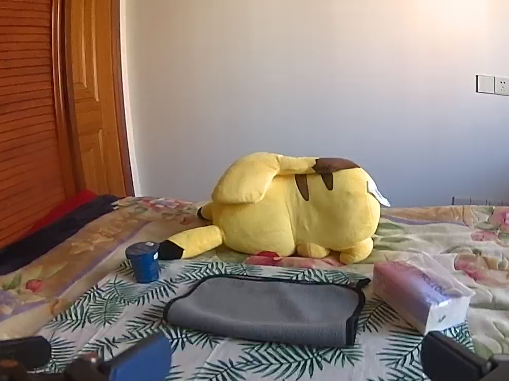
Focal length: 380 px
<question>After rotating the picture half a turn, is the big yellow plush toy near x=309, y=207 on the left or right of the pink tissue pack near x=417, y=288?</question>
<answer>Right.</answer>
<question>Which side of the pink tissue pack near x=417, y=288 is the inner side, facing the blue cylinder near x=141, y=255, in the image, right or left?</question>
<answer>Left.</answer>
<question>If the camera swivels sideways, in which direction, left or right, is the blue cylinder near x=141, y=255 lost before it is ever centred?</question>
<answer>Right.</answer>
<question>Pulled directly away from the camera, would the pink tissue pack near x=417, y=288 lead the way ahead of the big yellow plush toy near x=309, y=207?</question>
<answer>No.</answer>
